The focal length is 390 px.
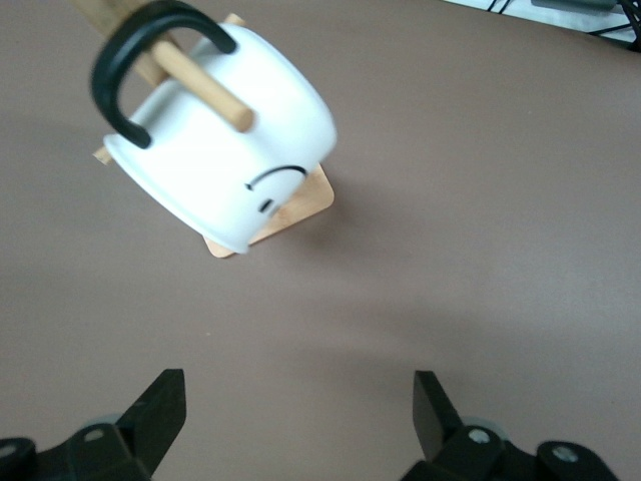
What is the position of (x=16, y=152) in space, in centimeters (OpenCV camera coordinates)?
(-37.9, -11.3, 47.4)

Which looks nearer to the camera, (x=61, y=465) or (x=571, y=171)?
(x=61, y=465)

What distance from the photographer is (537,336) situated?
1.503 ft

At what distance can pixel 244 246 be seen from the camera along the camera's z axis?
0.219m

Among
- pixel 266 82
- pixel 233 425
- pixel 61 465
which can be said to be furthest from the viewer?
pixel 233 425

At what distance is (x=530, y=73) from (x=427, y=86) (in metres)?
0.129

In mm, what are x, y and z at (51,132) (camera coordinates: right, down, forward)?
(-336, -138, 476)

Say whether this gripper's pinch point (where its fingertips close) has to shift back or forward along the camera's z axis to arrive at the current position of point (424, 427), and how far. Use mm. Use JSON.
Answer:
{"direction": "back", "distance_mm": 31}

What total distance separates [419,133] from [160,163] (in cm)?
36.5

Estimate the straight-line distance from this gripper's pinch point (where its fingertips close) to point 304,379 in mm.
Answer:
309

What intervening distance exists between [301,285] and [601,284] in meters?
0.358

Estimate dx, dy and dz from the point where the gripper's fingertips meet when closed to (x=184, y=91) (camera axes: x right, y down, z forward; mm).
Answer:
(-53, -132, 12)

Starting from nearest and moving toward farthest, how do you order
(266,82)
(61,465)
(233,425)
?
(61,465) < (266,82) < (233,425)

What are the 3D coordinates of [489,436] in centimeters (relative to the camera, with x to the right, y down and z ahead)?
(4.4, 5.1, 10.3)

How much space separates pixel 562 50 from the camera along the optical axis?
476 mm

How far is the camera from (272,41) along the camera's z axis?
480 mm

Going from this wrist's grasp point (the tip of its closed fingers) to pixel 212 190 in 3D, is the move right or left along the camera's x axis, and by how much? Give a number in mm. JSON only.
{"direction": "left", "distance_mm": 42}

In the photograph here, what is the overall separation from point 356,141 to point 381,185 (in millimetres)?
62

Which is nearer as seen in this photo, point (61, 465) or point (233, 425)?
point (61, 465)

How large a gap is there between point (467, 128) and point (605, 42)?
0.203 meters

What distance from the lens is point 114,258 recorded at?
0.467 m

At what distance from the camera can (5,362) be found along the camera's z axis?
0.460 metres

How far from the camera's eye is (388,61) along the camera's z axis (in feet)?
1.566

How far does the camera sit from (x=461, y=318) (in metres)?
0.460

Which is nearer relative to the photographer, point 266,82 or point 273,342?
point 266,82

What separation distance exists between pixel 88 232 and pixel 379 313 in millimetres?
364

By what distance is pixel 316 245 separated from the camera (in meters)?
0.466
